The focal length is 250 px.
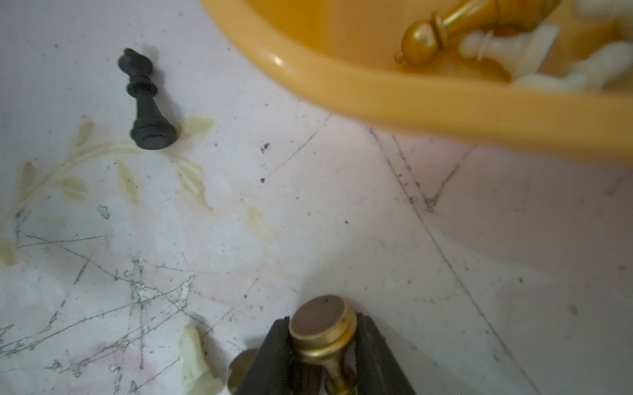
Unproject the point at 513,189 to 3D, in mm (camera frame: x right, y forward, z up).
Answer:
(68, 83, 3)

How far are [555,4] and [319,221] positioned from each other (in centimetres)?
9.4

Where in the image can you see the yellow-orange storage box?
(390, 98)

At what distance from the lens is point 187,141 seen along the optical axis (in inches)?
4.82

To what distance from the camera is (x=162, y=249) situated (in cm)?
12.8

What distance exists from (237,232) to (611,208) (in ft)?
0.444

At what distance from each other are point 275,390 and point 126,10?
0.183 metres

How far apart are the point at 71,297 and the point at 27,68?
5.44 inches

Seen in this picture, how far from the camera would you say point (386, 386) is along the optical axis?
2.46 inches

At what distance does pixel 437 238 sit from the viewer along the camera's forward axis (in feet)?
0.297

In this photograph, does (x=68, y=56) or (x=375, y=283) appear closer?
(x=375, y=283)

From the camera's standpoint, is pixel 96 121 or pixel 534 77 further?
pixel 96 121

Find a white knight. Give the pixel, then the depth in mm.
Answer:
(195,368), 108 mm

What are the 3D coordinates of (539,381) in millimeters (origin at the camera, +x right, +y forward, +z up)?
(74, 82, -57)

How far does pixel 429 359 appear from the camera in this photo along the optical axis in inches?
3.63

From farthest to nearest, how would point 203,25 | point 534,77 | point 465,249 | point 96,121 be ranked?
1. point 96,121
2. point 203,25
3. point 465,249
4. point 534,77

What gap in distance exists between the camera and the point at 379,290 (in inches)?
3.81

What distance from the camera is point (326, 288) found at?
0.103 m

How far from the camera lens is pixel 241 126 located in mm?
113
